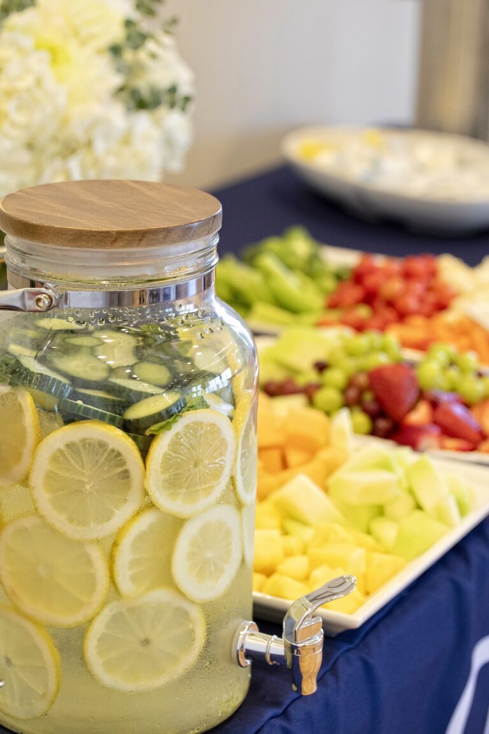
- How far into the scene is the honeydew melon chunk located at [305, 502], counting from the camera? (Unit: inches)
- 37.0 in
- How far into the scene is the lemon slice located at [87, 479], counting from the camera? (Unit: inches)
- 28.3 in
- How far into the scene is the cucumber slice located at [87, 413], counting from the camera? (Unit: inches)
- 28.1 in
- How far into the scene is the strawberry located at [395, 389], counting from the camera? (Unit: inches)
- 44.9 in
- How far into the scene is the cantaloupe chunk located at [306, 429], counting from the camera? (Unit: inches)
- 40.3 in
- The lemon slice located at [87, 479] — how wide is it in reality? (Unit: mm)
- 62 mm
